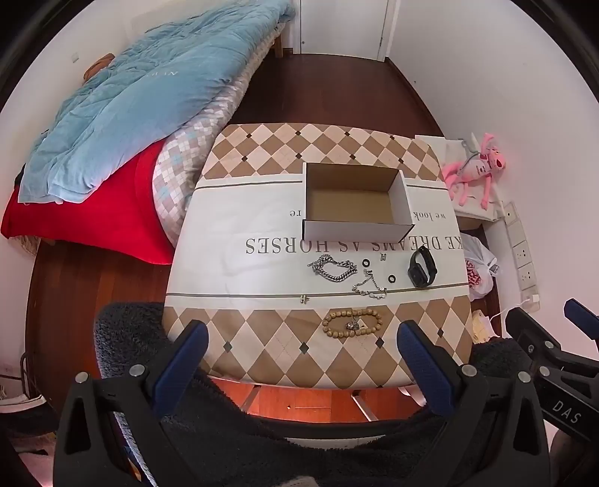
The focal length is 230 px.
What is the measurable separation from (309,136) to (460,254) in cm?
43.2

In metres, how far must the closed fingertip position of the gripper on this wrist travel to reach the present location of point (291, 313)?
0.230

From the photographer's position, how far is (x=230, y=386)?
2.229 ft

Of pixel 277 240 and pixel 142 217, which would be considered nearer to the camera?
pixel 277 240

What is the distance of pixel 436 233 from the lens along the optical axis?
0.409 m

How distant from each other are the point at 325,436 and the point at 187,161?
0.644 meters

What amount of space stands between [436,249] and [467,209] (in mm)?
538

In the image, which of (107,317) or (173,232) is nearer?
(107,317)

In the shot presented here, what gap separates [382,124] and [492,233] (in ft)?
2.971

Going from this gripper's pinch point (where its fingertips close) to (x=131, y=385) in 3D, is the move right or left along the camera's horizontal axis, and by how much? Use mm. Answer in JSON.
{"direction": "left", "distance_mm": 57}

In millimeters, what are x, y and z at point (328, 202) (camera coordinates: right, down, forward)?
(52, -99, 426)

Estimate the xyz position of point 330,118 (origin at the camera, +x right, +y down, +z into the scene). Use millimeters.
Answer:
(174, -814, 1194)

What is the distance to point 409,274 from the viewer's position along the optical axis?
0.374m

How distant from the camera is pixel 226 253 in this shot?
1.280ft

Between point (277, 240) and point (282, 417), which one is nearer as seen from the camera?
point (277, 240)

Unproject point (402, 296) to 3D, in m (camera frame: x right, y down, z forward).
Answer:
(0.173, 0.072, 0.362)

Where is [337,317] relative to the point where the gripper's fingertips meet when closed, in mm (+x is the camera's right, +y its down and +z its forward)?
(58, 63, 219)

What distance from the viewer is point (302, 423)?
332mm

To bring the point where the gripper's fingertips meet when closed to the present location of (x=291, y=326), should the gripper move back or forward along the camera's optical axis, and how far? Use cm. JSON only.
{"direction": "forward", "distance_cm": 21.5}

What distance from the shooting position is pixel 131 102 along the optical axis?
34.5 cm

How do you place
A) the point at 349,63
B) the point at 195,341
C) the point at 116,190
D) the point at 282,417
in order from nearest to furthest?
the point at 195,341
the point at 116,190
the point at 282,417
the point at 349,63

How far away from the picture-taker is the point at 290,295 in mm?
364

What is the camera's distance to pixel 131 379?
0.182 feet

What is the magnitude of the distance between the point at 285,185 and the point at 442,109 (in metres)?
1.308

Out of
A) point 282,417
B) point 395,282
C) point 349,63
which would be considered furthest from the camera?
point 349,63

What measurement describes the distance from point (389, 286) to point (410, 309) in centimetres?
5.7

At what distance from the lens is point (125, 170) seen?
398mm
